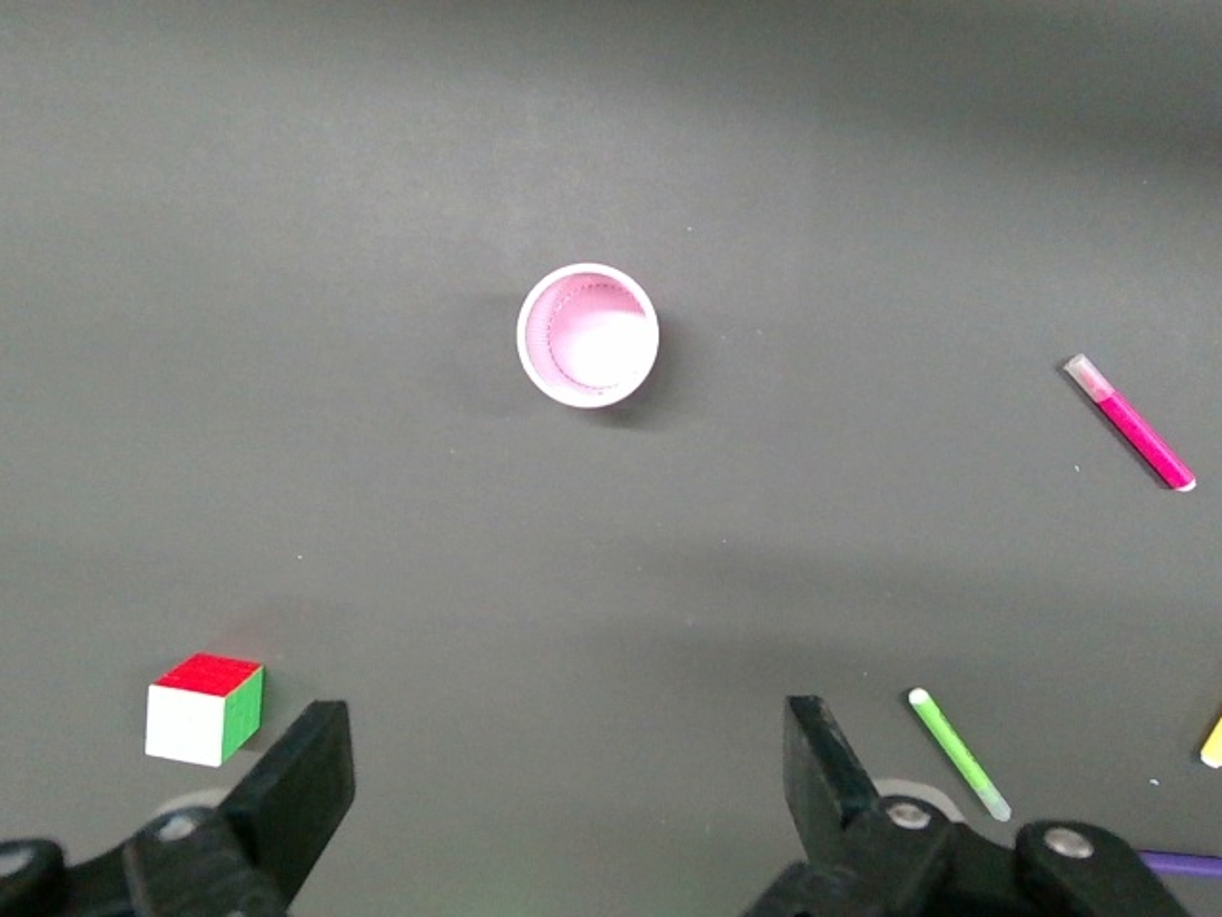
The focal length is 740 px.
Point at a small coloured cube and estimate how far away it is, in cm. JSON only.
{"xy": [203, 709], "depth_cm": 56.8}
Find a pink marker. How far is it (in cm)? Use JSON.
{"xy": [1131, 423], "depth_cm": 54.6}
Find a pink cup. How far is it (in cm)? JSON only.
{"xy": [589, 335], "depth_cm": 55.1}
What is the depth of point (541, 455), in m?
0.581
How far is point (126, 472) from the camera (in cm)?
60.1
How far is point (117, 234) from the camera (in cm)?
57.0
